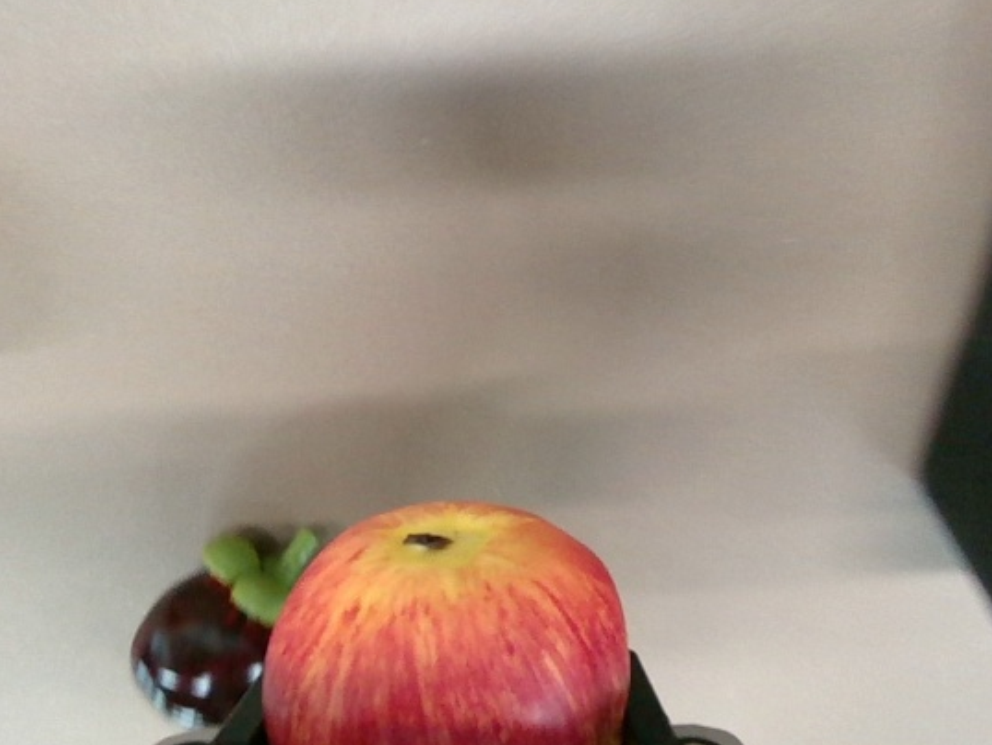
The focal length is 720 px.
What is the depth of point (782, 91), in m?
0.183
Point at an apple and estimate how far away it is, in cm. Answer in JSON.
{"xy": [447, 661], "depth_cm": 11.4}
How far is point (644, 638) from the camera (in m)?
0.298
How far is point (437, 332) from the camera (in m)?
0.220
